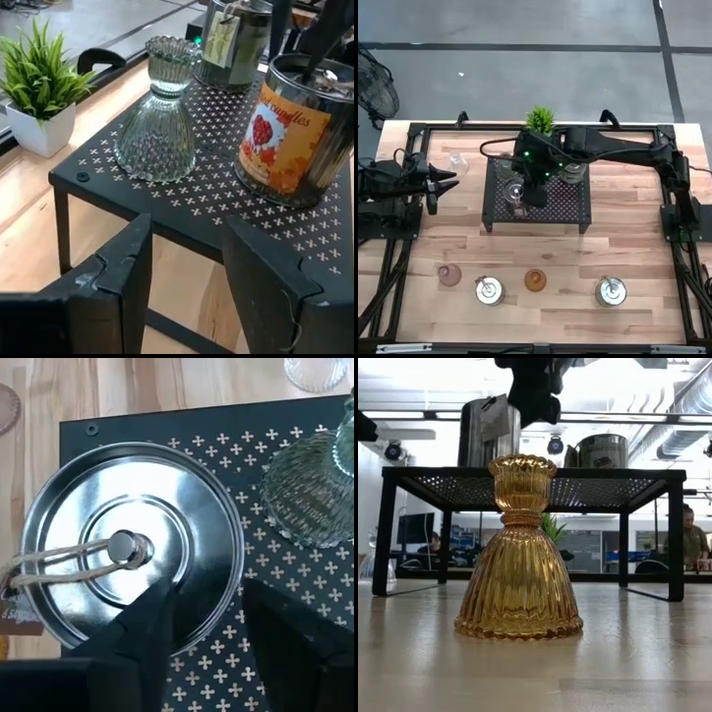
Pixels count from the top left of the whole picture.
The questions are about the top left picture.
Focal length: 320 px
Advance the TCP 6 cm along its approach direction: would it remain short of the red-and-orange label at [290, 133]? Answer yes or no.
Yes.
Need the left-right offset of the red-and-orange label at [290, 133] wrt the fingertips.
8 cm right.
